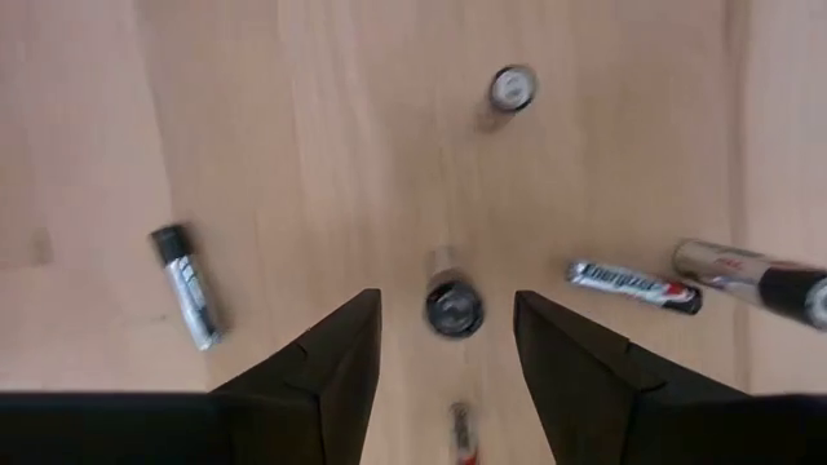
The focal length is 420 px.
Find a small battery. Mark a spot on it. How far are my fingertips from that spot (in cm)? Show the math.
Where the fingertips would meet: pixel (455, 310), depth ≈ 11.0 cm
Small battery: pixel (173, 246), depth ≈ 13.8 cm
Ahead = object depth - fingertip depth = 13.8 - 11.0 = 2.8 cm
Right of the fingertips ≈ -9.1 cm
Down from the fingertips ≈ -1.6 cm
Straight-line distance = √(ahead² + right² + down²) = √(2.8² + (-9.1)² + (-1.6)²) = 9.7 cm
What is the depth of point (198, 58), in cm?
13.6
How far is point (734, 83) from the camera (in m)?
0.132
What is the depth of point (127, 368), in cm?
15.1
